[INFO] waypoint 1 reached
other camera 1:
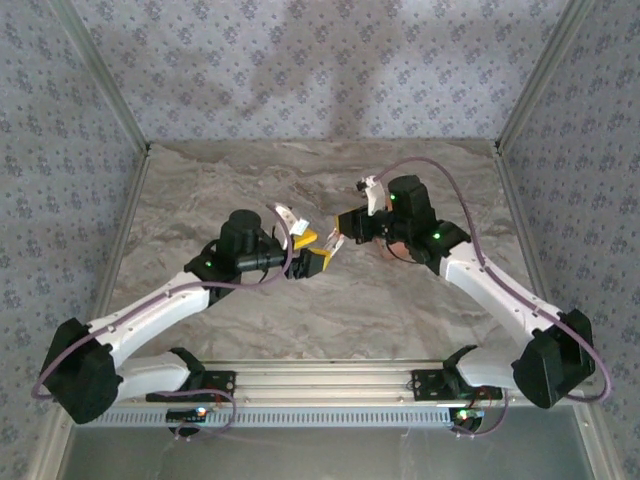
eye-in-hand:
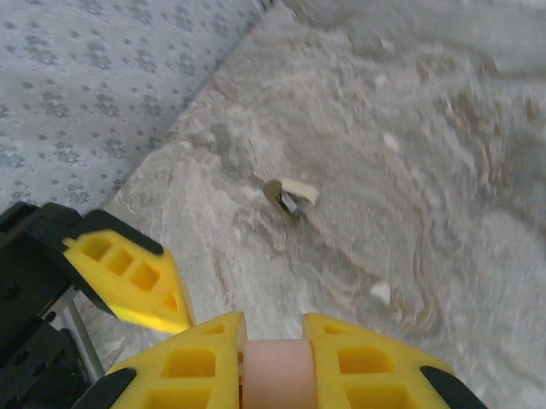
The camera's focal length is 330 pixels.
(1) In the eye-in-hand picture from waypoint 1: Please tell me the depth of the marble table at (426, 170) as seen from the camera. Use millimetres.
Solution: Roughly 355 mm.
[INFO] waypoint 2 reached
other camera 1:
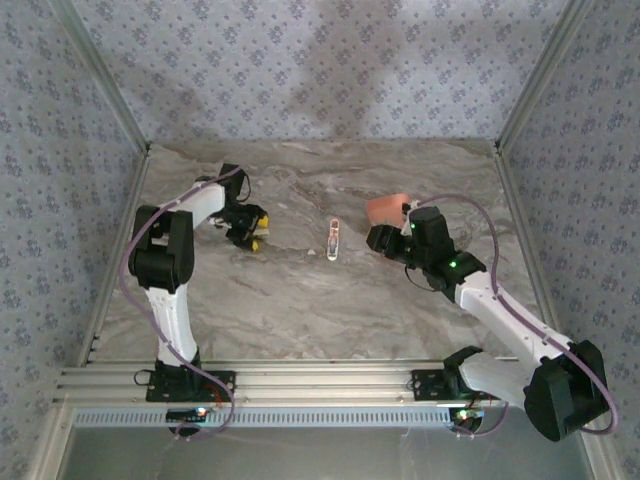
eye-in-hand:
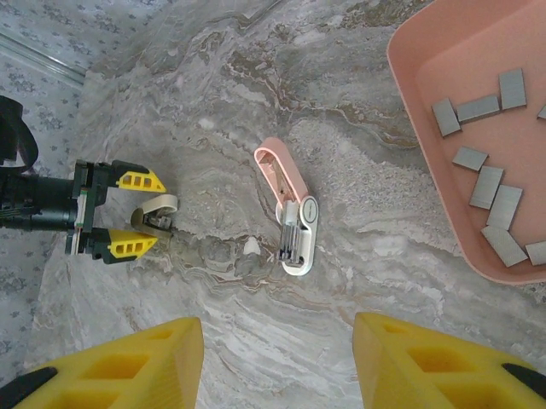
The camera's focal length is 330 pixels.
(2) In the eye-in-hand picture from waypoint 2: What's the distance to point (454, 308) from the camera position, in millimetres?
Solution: I'd estimate 209 mm.
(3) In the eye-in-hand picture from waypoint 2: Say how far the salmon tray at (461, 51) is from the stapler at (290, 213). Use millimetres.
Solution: It comes to 174 mm.
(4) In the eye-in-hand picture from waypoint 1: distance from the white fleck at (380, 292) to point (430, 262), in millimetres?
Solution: approx 54 mm
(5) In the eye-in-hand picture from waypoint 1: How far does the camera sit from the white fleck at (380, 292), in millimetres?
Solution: Roughly 319 mm from the viewpoint.
